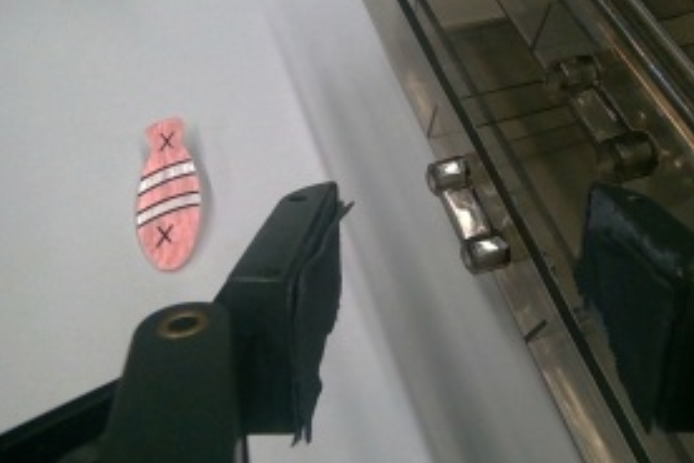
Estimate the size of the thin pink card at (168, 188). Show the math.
Real span ≈ 5.7 cm
Edge pixels: (168, 119), (168, 270)
Span in pixels = 270 - 119 = 151 px
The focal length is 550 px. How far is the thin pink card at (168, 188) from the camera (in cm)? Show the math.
Depth = focal length * real span / span in pixels = 550 * 5.7 / 151 = 20.8 cm
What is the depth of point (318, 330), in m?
0.079
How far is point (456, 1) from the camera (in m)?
0.195
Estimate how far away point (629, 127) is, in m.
0.129
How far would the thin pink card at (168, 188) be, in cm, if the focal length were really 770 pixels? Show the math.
Depth = focal length * real span / span in pixels = 770 * 5.7 / 151 = 29.1 cm
